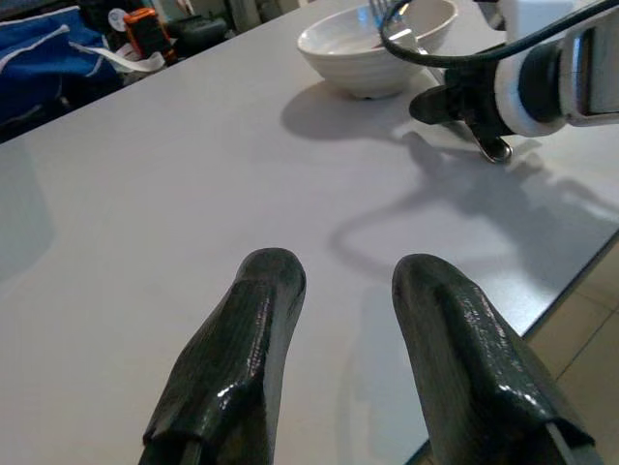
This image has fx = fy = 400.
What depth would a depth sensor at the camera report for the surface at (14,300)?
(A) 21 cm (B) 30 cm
B
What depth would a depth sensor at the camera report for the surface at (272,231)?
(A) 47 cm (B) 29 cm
B
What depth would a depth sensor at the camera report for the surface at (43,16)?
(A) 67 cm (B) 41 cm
A
